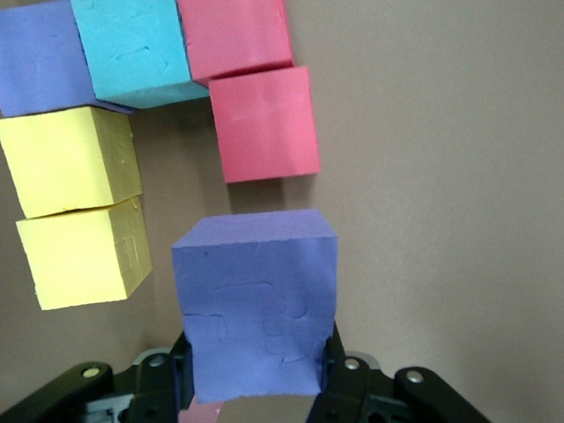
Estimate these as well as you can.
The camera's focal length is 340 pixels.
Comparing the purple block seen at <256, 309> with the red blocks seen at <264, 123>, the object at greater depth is the red blocks.
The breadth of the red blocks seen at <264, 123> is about 5.8 centimeters.
